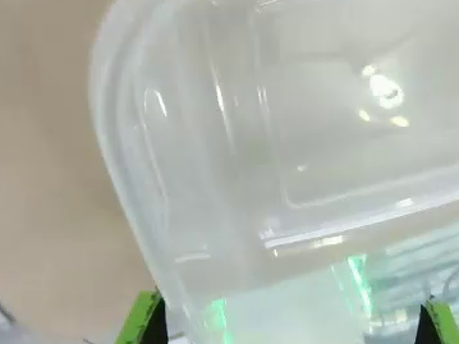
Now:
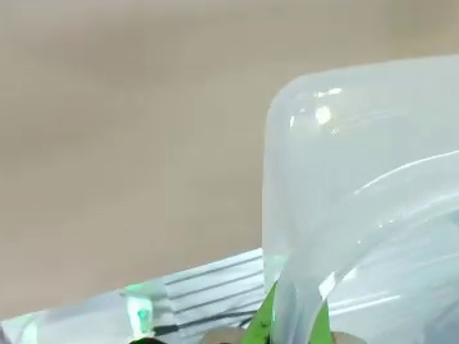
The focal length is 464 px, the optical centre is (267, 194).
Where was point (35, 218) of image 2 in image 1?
[298, 141]
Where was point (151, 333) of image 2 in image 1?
[367, 288]
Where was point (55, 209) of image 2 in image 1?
[335, 124]
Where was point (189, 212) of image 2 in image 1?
out of view
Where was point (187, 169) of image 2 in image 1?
out of view
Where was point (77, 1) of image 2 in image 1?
out of view
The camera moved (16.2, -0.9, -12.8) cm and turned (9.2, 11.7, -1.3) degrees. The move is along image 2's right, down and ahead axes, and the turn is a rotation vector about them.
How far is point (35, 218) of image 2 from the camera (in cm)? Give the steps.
Same point in image 1: (298, 141)
Lens distortion: too large to triangulate
Depth ~ 35.3 cm
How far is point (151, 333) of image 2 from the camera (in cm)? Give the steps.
Same point in image 1: (367, 288)
Lens distortion: too large to triangulate
Depth ~ 59.4 cm
